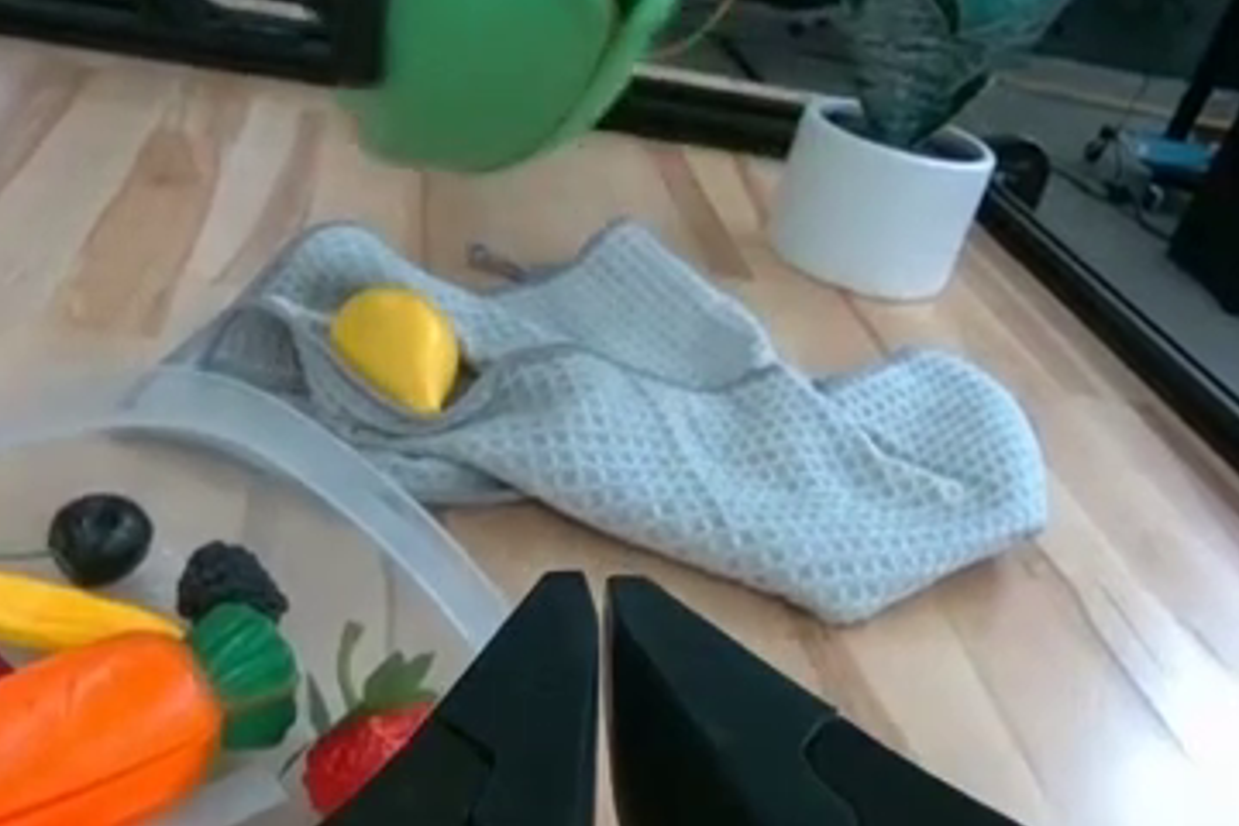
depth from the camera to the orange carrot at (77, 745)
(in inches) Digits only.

7.6

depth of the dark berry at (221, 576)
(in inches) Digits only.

10.1

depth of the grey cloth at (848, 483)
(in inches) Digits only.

15.0

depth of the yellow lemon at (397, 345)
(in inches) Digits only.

14.9

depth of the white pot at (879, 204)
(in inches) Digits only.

21.6

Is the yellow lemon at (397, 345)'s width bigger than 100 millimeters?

Nope.

